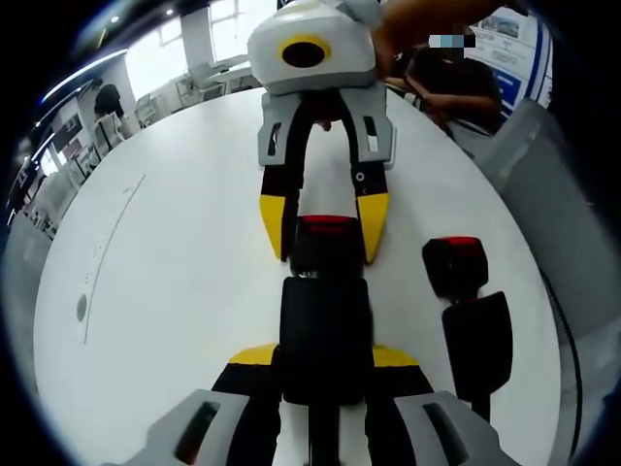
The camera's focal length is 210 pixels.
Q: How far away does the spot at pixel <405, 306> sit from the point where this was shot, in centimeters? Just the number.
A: 13.7
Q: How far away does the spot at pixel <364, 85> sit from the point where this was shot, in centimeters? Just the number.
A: 10.9
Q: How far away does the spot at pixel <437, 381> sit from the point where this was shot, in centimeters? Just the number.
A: 10.6
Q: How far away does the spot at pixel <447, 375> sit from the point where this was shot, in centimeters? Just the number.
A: 10.7
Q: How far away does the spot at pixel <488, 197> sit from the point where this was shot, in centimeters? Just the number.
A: 20.5
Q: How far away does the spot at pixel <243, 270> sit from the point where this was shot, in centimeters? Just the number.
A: 15.5
